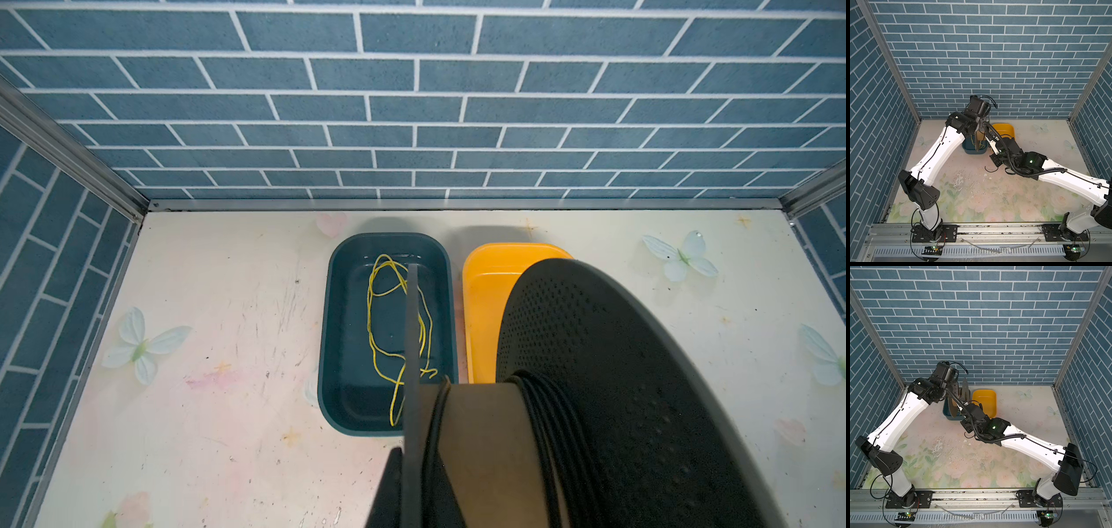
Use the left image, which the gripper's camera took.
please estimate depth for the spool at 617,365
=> The camera is 8.6 cm from the spool at 617,365.
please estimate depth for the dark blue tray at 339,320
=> The camera is 41.6 cm from the dark blue tray at 339,320.
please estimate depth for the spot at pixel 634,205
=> The camera is 53.6 cm from the spot at pixel 634,205.
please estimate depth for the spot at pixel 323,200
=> The camera is 53.7 cm from the spot at pixel 323,200.
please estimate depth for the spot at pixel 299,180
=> The camera is 51.0 cm from the spot at pixel 299,180.
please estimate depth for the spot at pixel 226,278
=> The camera is 46.5 cm from the spot at pixel 226,278.
